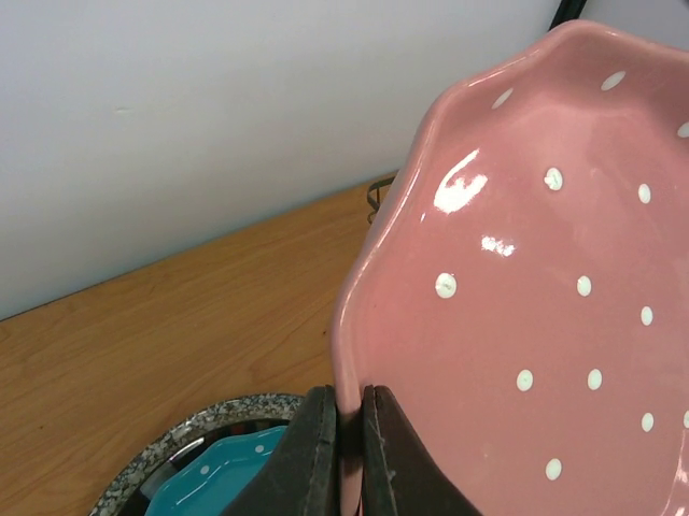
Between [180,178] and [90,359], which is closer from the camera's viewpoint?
[90,359]

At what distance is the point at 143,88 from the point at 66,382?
11.34 inches

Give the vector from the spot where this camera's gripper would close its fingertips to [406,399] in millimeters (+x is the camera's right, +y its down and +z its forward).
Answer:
(16, 1, 13)

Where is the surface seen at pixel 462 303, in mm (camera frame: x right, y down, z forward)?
(33, 12, 116)

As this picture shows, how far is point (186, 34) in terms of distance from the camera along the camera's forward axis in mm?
384

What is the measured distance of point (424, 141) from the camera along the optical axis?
10.1 centimetres

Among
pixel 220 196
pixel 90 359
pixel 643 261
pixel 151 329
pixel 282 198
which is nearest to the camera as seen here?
pixel 643 261

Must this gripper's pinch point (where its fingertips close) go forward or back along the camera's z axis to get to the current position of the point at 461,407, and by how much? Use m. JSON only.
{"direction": "forward", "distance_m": 0.019}

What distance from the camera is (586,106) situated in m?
0.130

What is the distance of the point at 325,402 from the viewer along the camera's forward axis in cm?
8.2

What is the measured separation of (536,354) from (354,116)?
516 mm

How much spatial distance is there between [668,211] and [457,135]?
89 millimetres

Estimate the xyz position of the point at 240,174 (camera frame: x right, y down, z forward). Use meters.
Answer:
(-0.125, -0.106, 0.527)

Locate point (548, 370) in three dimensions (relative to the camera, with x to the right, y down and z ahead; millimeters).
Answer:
(63, 34, 126)

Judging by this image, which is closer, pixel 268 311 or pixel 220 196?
pixel 268 311

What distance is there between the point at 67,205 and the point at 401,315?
0.426 meters

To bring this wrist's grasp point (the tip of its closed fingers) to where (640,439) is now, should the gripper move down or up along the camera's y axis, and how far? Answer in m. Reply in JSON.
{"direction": "down", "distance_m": 0.026}

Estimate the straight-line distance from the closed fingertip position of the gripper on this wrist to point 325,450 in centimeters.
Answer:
2.9

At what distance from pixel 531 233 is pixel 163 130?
1.326 feet

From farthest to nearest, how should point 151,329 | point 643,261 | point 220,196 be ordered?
point 220,196 → point 151,329 → point 643,261

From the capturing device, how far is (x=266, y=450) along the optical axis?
337 millimetres

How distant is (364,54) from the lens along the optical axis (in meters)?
0.524

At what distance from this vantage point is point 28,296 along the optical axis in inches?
17.76

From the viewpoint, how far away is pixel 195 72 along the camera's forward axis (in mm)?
411

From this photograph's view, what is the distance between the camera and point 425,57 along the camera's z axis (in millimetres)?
596

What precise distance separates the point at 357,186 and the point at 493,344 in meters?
0.569

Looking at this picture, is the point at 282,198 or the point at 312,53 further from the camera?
the point at 282,198
